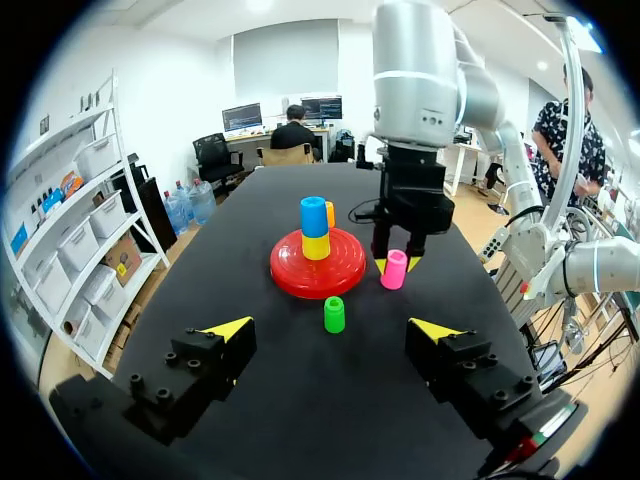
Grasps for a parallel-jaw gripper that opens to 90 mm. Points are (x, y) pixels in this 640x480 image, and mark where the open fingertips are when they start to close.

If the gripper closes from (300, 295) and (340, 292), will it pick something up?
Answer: No

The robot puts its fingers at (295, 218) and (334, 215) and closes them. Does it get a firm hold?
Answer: Yes

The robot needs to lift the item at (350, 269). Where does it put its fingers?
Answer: [[295, 221], [334, 218]]

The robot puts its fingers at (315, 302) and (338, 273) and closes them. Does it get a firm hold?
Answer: No

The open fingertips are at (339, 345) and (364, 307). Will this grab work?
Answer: No

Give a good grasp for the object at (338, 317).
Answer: [[317, 318], [352, 318]]

